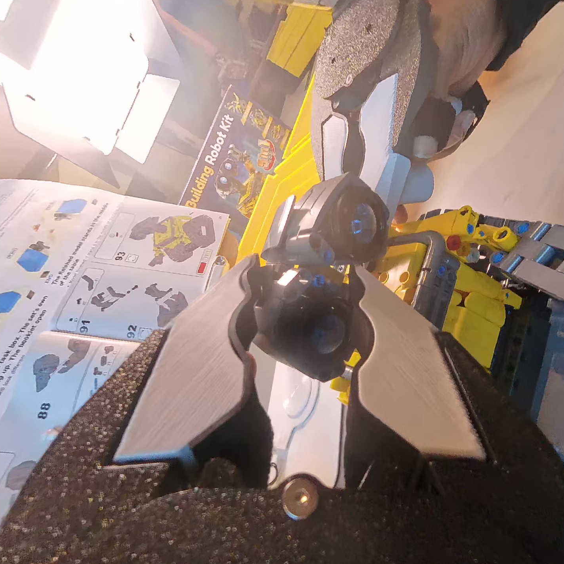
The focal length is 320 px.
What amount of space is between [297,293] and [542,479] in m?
0.085

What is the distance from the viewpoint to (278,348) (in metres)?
0.119

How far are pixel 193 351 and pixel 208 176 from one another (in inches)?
23.92

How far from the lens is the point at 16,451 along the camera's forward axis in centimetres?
25.9

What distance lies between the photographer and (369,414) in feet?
0.222

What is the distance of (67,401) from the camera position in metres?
0.277

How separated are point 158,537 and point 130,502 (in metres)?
0.011

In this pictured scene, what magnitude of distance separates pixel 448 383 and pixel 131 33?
75.6cm

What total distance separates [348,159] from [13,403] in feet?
1.065

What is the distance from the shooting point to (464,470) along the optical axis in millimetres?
56

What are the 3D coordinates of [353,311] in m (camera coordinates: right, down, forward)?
(0.029, 0.012, 0.123)

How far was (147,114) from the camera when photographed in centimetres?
66.9

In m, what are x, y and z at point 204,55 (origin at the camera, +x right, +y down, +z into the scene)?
(-0.151, -0.456, 0.682)

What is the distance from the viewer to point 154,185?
65.6 centimetres

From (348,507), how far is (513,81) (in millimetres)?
403

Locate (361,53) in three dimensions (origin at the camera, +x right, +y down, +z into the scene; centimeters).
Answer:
(4.6, -12.8, 18.1)

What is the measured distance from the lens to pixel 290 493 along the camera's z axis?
0.051m

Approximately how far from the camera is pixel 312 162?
1.677ft
